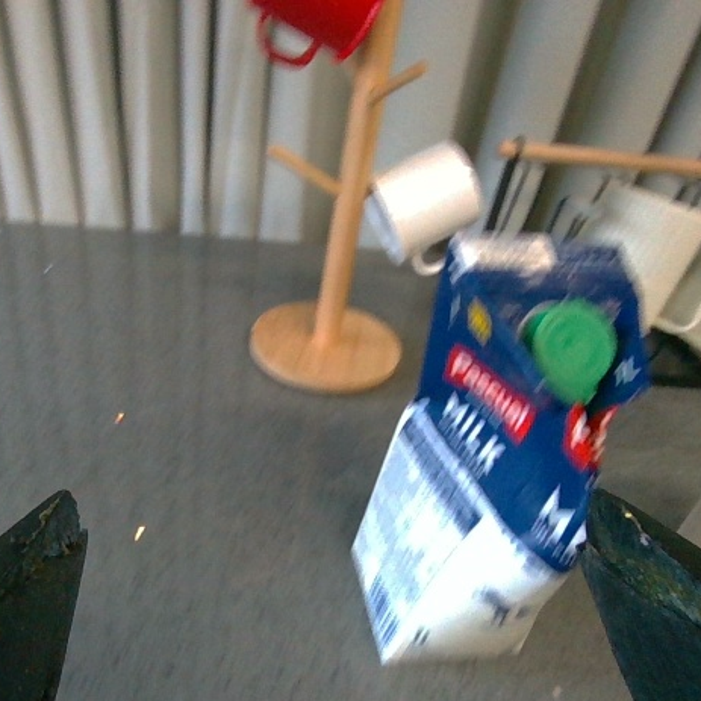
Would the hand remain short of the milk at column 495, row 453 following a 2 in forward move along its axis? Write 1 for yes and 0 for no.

1

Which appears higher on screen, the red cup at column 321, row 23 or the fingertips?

The red cup at column 321, row 23 is higher in the 2D image.

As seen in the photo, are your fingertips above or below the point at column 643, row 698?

The fingertips appear above the point at column 643, row 698 in the photo.

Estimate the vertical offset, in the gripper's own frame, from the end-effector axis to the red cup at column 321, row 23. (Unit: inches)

It's 2.8 in up in the gripper's frame.

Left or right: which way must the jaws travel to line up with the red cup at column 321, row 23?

Confirmed: right.

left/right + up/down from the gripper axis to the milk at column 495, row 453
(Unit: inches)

You'd move 3.2 in right and 3.1 in down.

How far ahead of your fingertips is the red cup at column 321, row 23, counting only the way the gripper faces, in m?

That'd be 0.331 m.

